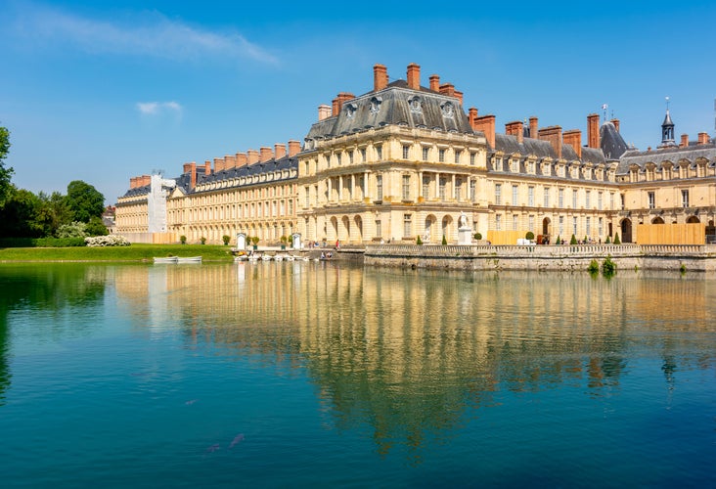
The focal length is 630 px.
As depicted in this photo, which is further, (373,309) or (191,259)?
(191,259)

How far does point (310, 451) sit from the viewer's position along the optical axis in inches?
389

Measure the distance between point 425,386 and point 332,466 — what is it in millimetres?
4448

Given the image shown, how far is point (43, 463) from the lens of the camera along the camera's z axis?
31.4ft

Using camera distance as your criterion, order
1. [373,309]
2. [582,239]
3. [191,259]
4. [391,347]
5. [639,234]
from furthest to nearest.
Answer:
[582,239] > [191,259] > [639,234] > [373,309] > [391,347]

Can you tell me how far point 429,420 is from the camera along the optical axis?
11.4 m

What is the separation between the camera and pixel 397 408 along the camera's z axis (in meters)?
12.0

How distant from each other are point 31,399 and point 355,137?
55.4 meters

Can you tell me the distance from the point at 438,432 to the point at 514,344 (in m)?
7.72

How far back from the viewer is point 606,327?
68.8 feet

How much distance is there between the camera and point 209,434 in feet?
34.9

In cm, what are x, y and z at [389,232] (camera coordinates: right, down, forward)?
(312, -120, 6209)

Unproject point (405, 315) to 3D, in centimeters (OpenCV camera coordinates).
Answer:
(177, 265, 2364)

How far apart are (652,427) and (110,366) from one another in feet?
39.4

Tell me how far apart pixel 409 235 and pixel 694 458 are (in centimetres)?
5357

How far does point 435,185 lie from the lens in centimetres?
6450

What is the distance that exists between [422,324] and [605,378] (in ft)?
26.3

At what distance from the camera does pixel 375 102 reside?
65.2 m

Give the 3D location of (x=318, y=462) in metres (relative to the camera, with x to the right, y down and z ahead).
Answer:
(-0.60, 3.27, 9.50)

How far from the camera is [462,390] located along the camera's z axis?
1319 cm

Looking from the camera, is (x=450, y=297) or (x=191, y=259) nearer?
(x=450, y=297)

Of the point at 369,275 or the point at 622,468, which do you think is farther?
the point at 369,275

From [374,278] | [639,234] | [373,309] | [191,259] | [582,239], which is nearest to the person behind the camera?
[373,309]
